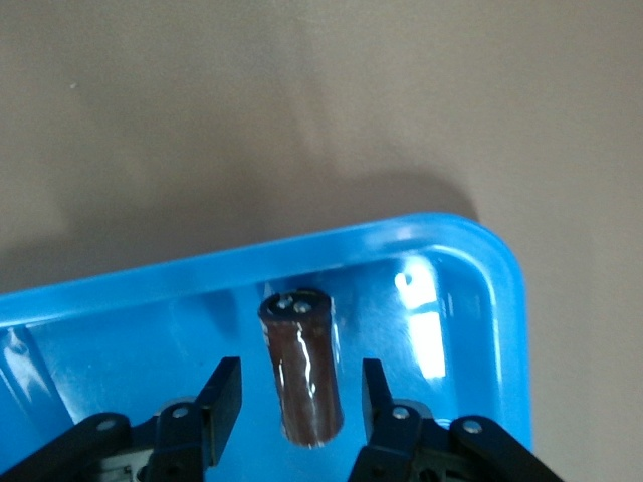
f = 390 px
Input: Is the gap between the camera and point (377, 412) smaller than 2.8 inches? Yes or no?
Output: no
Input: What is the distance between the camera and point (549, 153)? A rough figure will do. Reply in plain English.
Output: The image puts point (549, 153) at a depth of 6 inches.
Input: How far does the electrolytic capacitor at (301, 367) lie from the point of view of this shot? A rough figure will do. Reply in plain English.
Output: As far as I can tell, the electrolytic capacitor at (301, 367) is 6 inches from the camera.
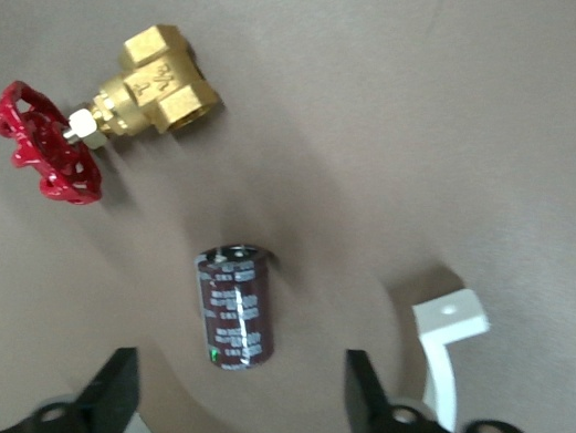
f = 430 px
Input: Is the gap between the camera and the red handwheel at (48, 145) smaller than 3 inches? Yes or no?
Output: no
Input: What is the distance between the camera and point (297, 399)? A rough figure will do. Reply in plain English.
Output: The image puts point (297, 399) at a depth of 8 inches.
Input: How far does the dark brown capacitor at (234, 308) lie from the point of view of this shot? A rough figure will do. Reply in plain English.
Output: As far as I can tell, the dark brown capacitor at (234, 308) is 7 inches from the camera.
